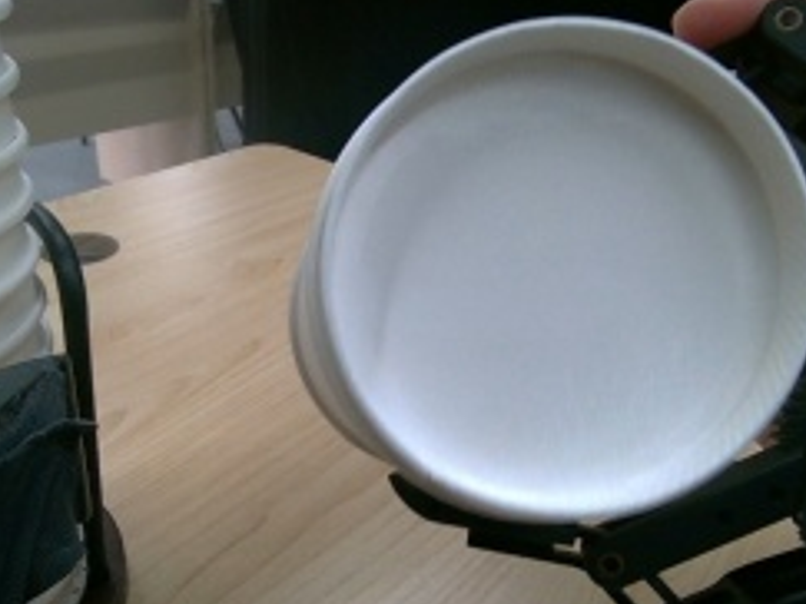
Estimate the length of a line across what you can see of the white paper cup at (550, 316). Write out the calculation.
True span ≈ 6.3 cm
Endpoints: (486, 511), (646, 29)
Span in pixels = √((646 − 486)² + (511 − 29)²) = 508 px
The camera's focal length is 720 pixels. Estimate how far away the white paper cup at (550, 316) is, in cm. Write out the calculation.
Distance from the camera = focal length × true span / span in pixels = 720 × 6.3 / 508 = 8.9 cm
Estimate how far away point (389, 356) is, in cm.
9.5
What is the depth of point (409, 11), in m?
1.321
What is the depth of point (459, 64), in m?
0.087
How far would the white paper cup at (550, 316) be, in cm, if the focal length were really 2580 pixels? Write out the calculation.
Distance from the camera = focal length × true span / span in pixels = 2580 × 6.3 / 508 = 32.0 cm
